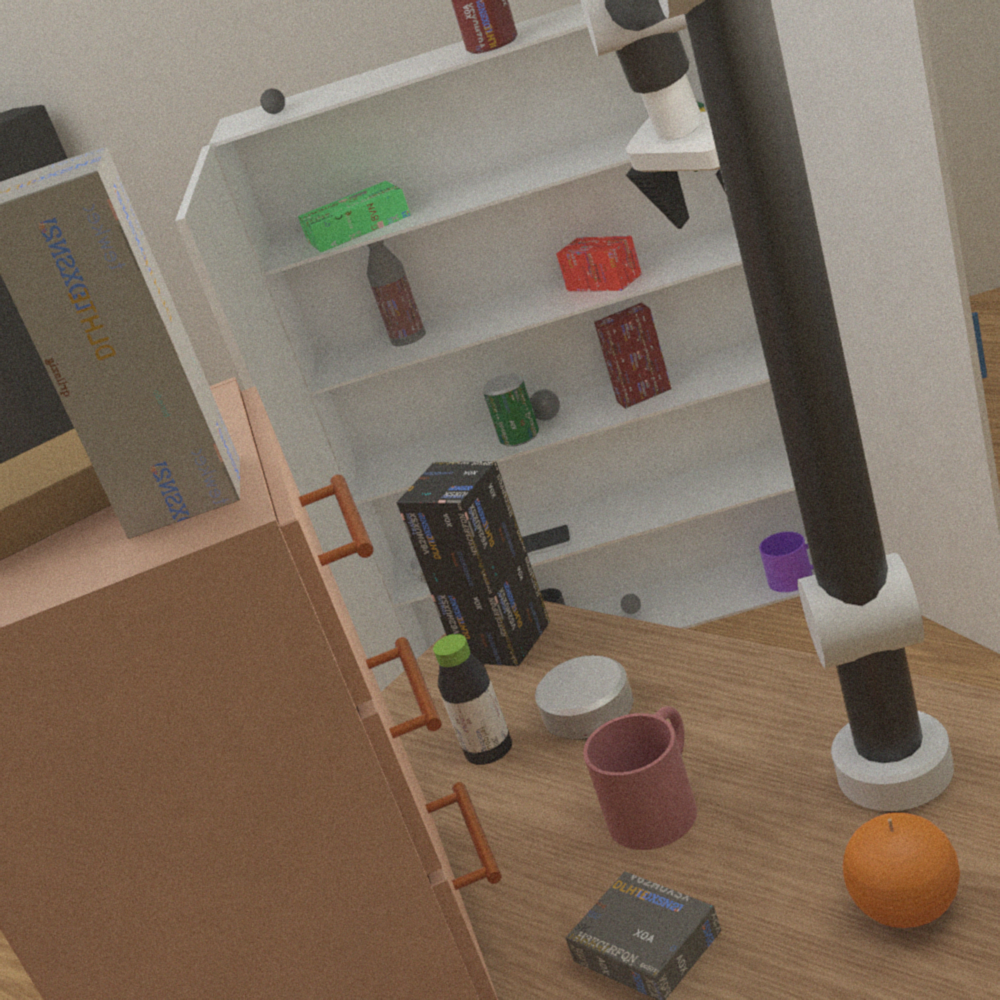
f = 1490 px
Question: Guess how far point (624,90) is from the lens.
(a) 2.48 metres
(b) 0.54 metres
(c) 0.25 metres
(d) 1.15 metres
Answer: a

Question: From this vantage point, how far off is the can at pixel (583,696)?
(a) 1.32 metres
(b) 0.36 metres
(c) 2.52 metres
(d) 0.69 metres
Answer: a

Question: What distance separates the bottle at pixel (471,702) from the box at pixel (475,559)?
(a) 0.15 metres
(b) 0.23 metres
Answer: a

